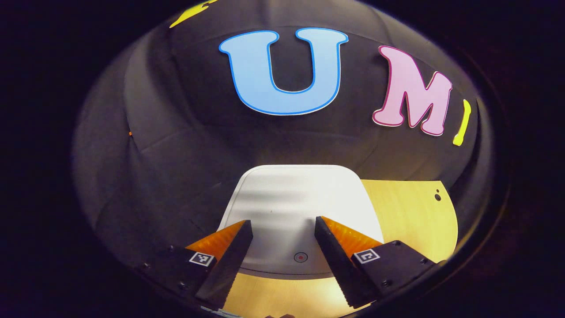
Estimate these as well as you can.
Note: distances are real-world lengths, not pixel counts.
**Question:** Tell me how far it is between pixel [266, 182] and pixel [302, 104]. A rough figure will do.
**Answer:** 0.27 metres

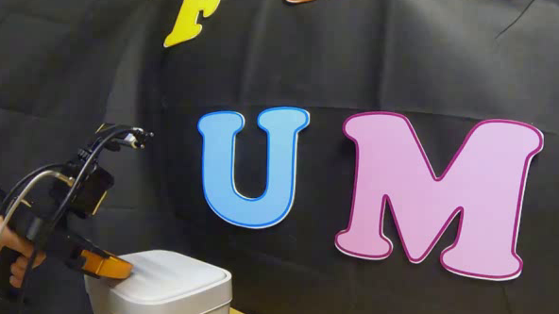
**Question:** Tell me how far it is between pixel [532, 247] and pixel [532, 187]. A rough figure will do.
**Answer:** 0.14 metres

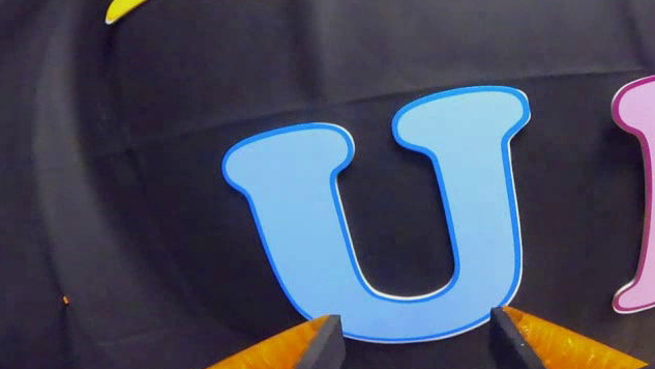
**Question:** Tell me how far it is between pixel [547, 186] and pixel [438, 290]. A rough figure will do.
**Answer:** 0.18 metres

